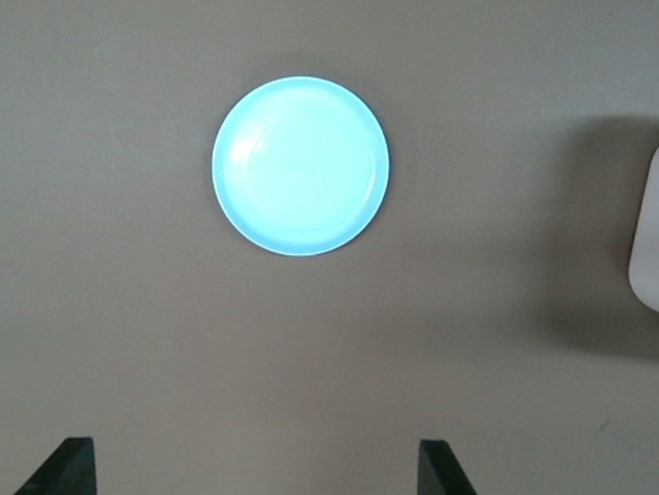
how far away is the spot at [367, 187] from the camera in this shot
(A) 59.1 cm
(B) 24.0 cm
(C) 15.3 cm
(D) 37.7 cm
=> A
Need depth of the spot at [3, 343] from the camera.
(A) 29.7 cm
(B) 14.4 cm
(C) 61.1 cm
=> C
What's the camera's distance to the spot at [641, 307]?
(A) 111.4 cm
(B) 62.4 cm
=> B
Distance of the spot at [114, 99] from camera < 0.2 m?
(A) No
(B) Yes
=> A
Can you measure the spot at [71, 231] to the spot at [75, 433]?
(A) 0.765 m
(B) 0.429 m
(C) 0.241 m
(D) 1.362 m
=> C
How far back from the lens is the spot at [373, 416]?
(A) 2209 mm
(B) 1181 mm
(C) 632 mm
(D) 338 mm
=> C
